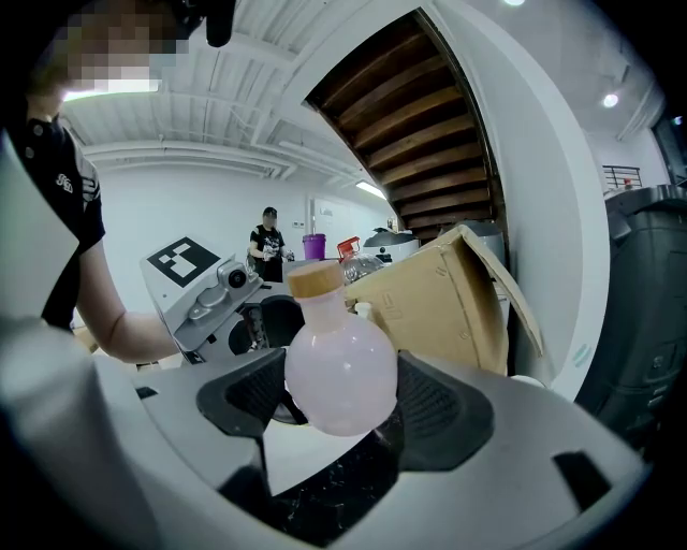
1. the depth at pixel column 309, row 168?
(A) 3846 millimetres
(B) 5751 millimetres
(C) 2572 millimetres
(C)
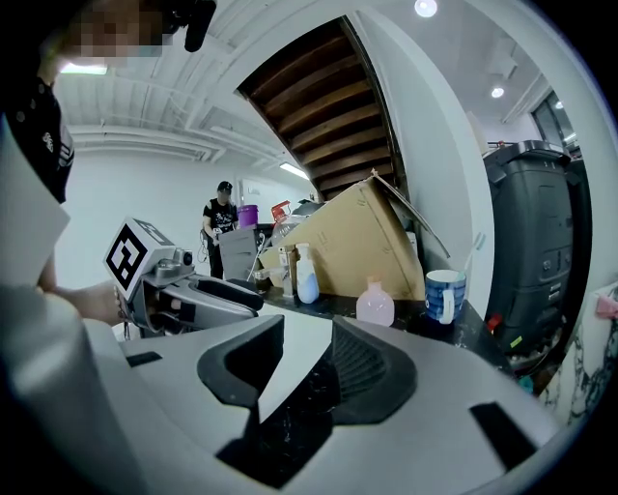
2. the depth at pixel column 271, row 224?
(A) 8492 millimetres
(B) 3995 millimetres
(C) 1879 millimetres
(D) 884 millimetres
(D)
